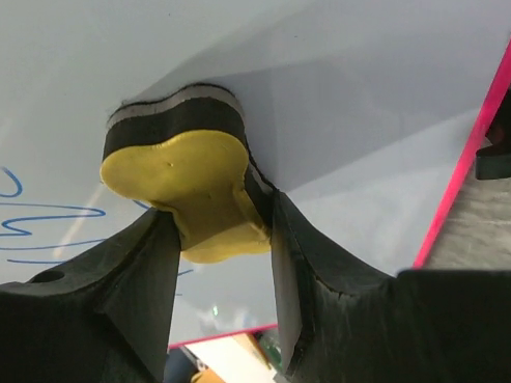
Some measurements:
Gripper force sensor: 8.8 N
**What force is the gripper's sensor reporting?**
8.8 N

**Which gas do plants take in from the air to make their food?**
Carbon dioxide

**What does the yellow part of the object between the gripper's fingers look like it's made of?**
It looks like it's made of foam or a similar soft material.

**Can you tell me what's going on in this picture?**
A dark gripper holds a yellow, black and grey eraser-like object against a white surface with blue scribbles and a pink edge.

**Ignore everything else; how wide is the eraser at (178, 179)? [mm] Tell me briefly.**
Looks like 36 millimeters.

